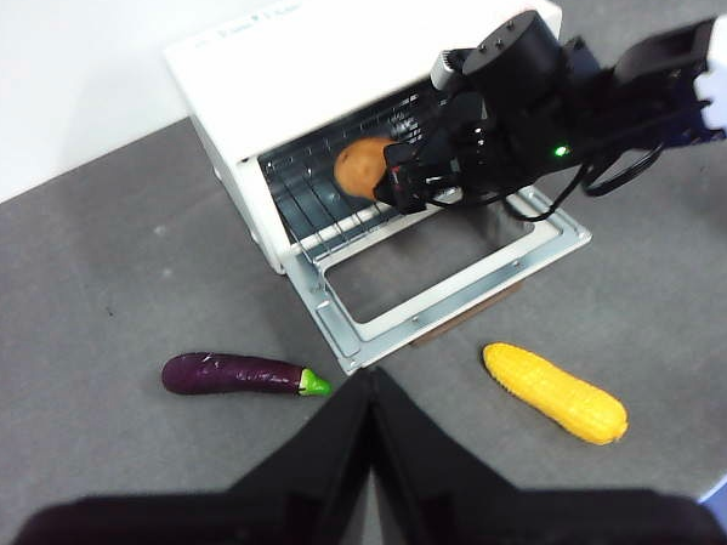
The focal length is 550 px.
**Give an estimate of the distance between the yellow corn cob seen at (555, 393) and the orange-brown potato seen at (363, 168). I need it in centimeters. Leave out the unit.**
27.2

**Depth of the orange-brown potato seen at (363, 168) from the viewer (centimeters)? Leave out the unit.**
53.3

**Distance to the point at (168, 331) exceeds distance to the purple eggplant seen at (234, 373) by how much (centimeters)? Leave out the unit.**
8.3

